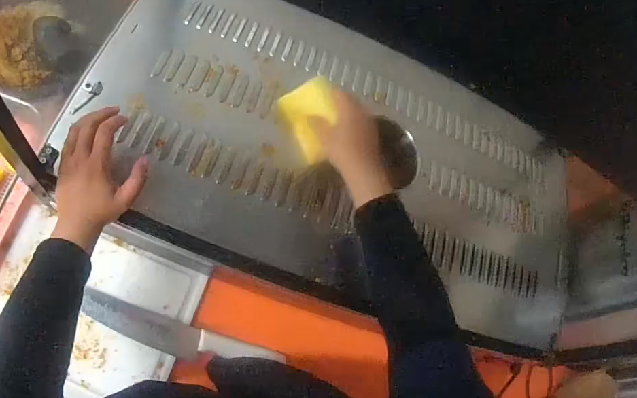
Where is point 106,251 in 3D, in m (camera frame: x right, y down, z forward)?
(-0.298, 0.081, 0.541)

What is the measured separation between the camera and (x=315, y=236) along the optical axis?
53.7 centimetres

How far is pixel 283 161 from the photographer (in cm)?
55.4

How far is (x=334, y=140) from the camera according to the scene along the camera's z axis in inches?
20.67

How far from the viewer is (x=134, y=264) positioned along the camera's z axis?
552mm

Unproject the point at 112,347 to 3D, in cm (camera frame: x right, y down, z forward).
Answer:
(-27.1, 21.3, 49.9)

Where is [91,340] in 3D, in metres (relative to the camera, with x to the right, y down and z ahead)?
(-0.300, 0.204, 0.490)

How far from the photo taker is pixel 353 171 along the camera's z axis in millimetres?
517

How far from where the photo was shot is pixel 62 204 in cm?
38.7

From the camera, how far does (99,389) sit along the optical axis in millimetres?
475

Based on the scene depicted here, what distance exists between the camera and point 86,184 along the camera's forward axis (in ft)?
1.268

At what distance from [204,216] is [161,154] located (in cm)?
9.7

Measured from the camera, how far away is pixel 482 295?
1.983ft
